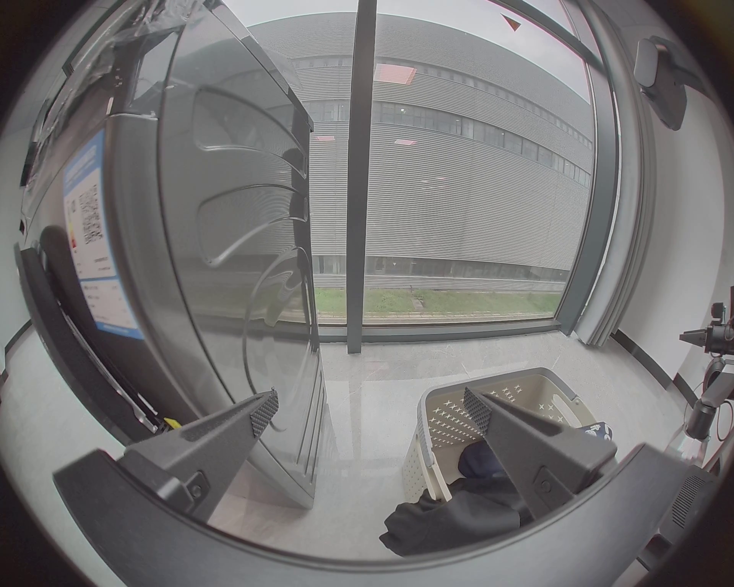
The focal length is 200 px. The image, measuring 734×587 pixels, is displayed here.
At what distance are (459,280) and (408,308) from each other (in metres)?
0.297

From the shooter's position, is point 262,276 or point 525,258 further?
point 525,258

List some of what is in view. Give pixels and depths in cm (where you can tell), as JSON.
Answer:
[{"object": "machine", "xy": [229, 230], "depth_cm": 13.8}, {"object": "blue label", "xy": [93, 237]}]

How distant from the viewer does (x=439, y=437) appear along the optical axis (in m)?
0.447

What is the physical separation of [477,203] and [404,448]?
3.304ft

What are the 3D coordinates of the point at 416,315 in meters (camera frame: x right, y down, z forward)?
(0.263, 0.119, 1.035)

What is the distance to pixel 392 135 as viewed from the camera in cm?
65.0

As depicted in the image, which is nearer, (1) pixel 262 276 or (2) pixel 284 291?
(1) pixel 262 276

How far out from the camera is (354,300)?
0.792m

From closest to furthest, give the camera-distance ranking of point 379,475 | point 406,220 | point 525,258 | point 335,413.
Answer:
point 379,475
point 335,413
point 406,220
point 525,258

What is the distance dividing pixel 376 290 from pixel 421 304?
0.831 ft

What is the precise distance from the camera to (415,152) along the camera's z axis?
68.3 cm

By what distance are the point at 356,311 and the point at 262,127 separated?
0.708 m

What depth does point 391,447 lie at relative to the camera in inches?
20.64

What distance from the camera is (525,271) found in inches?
37.60

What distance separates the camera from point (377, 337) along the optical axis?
978 mm

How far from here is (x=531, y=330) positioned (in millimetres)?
1061

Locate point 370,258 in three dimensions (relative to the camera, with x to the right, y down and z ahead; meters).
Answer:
(0.017, -0.153, 0.877)
